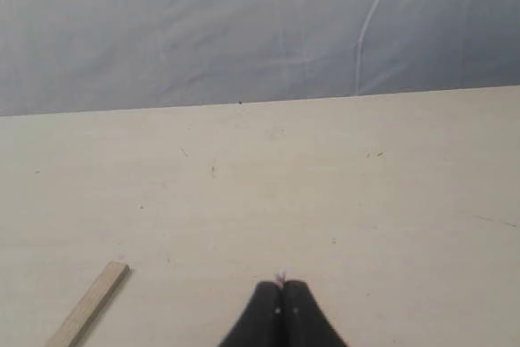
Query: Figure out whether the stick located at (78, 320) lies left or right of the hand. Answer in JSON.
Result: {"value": "left"}
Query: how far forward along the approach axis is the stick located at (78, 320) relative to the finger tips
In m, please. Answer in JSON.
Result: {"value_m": 0.189}
